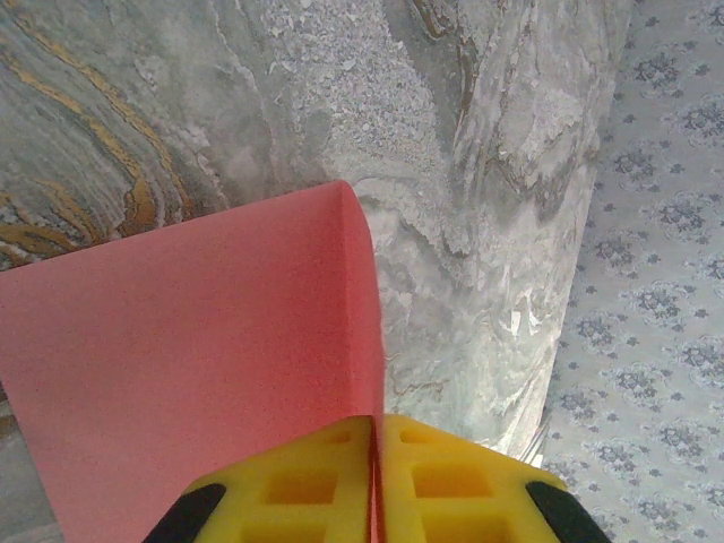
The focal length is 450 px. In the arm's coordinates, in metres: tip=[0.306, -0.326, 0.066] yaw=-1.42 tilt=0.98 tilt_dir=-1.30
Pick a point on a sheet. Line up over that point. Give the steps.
Sheet: at (204, 362)
Where the gripper would land: (238, 375)
Offset right in the image ≈ -0.008 m
Offset up in the image ≈ 0.007 m
Image right, in the arm's axes = (cos(yaw), sin(yaw)) = (cos(-1.42), sin(-1.42)) = (0.150, -0.989)
Image up, in the arm's axes = (-sin(yaw), cos(yaw)) = (0.989, 0.150)
Move = offset right · image right + offset up · image up = -0.008 · (0.150, -0.989) + 0.007 · (0.989, 0.150) = (0.006, 0.009) m
Goal = tip + move = (0.306, -0.326) + (0.006, 0.009) = (0.312, -0.317) m
Length of the move = √(0.006² + 0.009²) = 0.011 m
Lined up before the move (within 0.02 m)? 0.011 < 0.02, so yes
